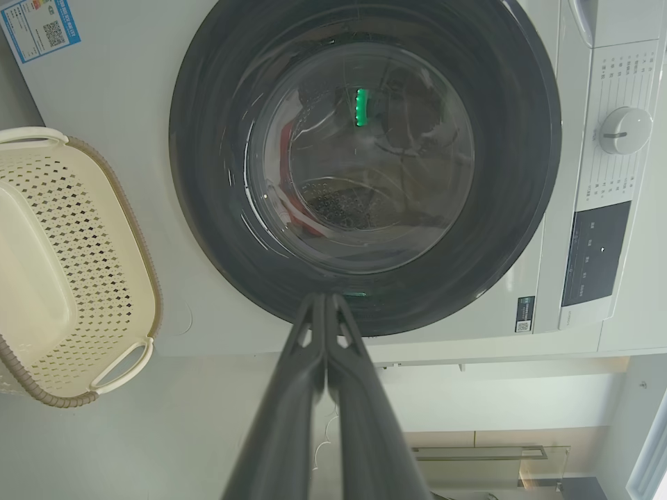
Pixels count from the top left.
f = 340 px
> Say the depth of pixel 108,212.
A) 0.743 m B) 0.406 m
B) 0.406 m
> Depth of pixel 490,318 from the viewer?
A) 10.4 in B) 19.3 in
B) 19.3 in
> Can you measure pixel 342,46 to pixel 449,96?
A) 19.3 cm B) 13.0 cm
B) 13.0 cm
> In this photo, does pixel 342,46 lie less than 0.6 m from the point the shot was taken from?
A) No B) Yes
B) Yes
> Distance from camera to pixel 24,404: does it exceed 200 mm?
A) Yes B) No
A) Yes
